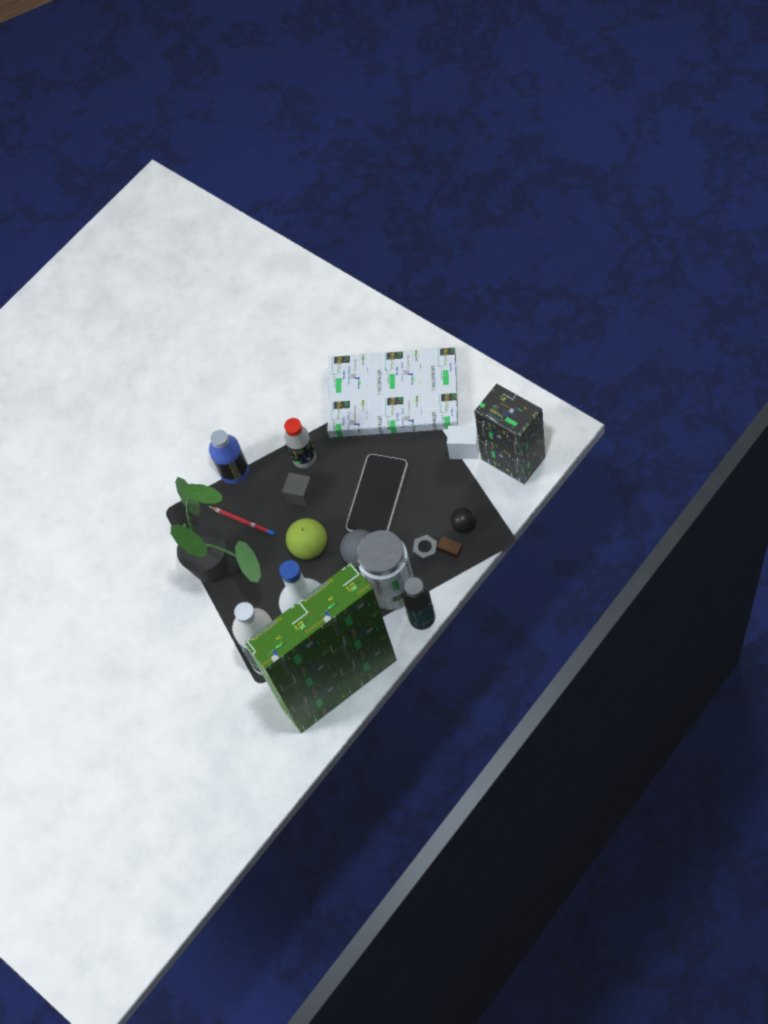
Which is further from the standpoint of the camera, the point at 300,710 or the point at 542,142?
the point at 542,142

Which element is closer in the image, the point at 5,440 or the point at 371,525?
the point at 371,525

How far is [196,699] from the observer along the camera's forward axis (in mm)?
2377

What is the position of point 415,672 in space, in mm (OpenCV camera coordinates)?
(68, 344, 3057)

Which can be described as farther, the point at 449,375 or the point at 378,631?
the point at 449,375

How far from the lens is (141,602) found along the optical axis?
2473 millimetres

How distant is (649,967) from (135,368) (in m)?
1.502

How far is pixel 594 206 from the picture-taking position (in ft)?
11.691

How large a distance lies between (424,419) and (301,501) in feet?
0.867

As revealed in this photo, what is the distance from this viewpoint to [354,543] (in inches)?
94.44

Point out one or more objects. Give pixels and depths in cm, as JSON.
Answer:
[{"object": "bottle", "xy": [228, 457], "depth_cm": 248.3}, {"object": "box", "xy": [510, 433], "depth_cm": 234.9}]

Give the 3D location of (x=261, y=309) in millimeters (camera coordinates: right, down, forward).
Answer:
(-234, -387, 2728)

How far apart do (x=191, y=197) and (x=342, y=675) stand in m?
1.133

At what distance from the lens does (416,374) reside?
8.488 feet

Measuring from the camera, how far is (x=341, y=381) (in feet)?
8.534

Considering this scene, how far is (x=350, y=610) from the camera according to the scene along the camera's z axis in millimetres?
2109

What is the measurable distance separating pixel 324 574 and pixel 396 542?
0.207m

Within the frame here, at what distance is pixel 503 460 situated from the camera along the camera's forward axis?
245.5 cm
